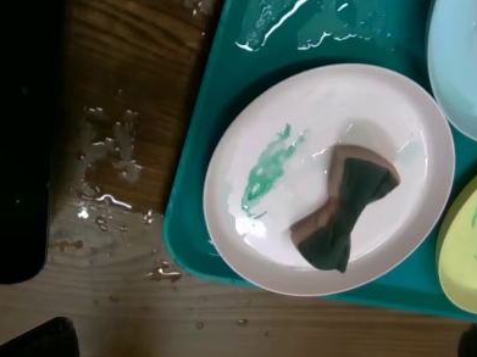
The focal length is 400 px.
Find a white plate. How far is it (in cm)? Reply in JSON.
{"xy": [356, 105], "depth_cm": 27.4}
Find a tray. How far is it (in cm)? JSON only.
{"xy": [299, 26], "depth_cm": 24.4}
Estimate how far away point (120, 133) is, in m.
0.258
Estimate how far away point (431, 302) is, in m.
0.386
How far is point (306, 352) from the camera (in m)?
0.398
